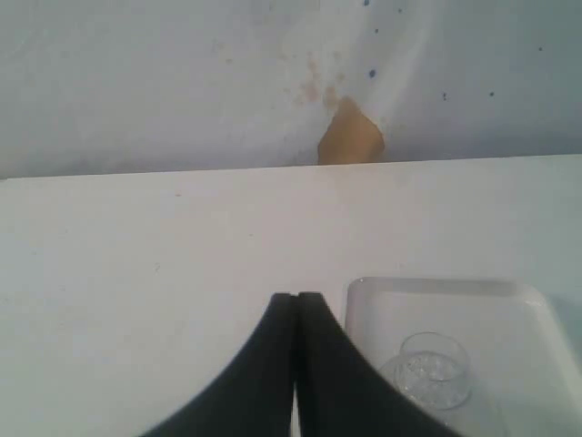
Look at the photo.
<question>Which direction, left or right, aligns the end effector with the white tray at <507, 330>?</question>
<answer>right</answer>
<question>If the gripper moves 43 cm in the direction it points, is it still short of the white tray at <507, 330>, or not?</question>
<answer>no</answer>
